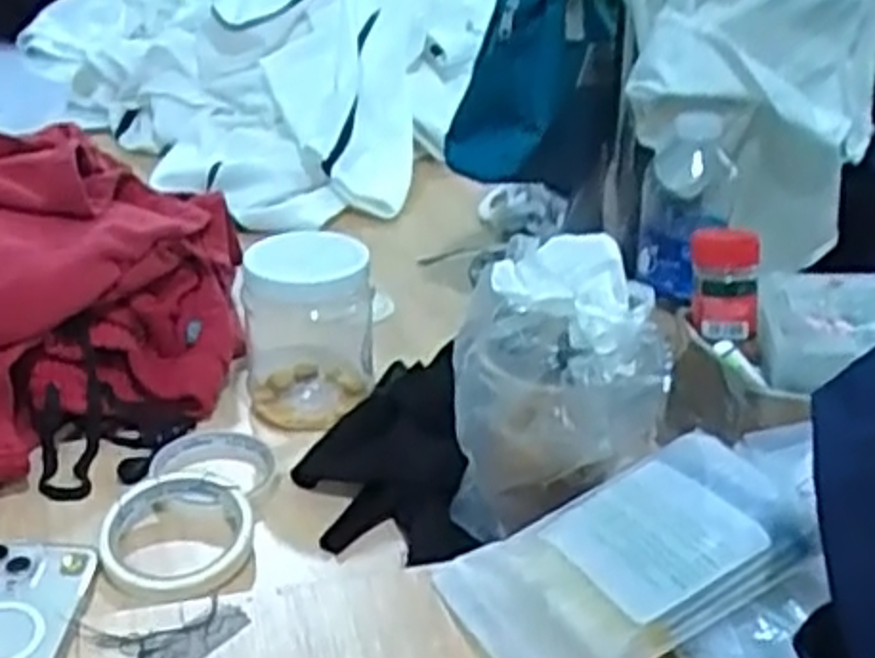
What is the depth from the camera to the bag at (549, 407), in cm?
59.8
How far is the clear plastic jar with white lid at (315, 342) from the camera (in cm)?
80.6
